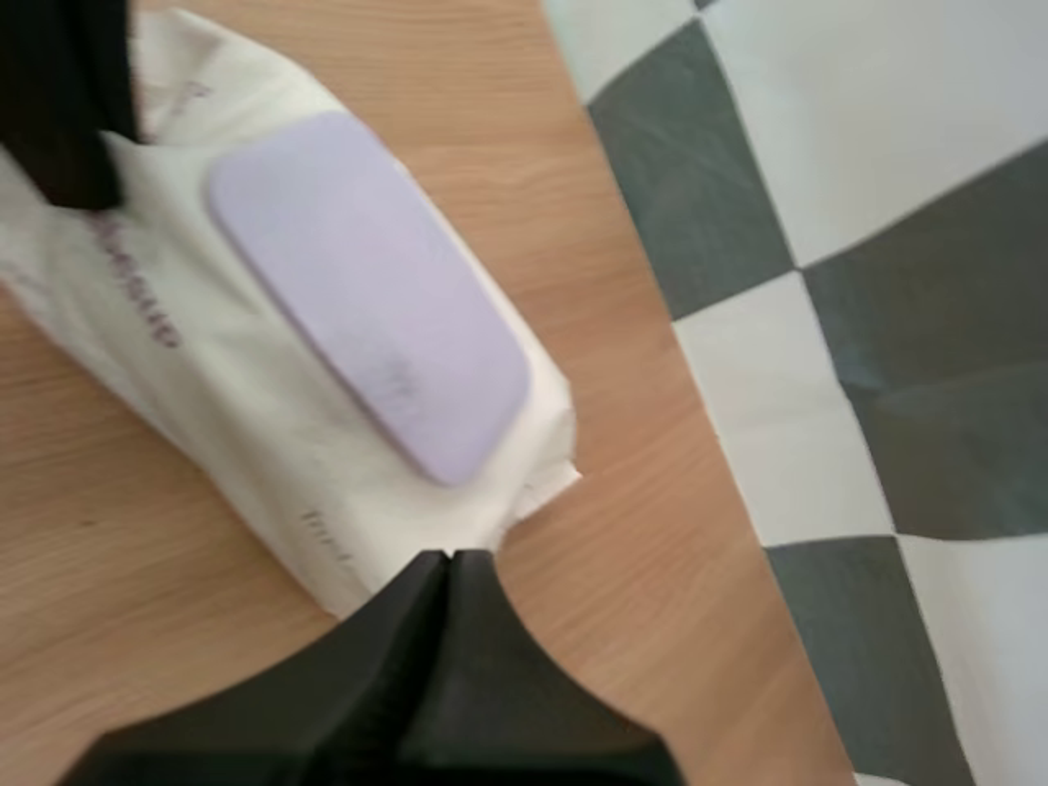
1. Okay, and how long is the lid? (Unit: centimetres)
11.6 cm
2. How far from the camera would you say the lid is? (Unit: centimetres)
19.4 cm
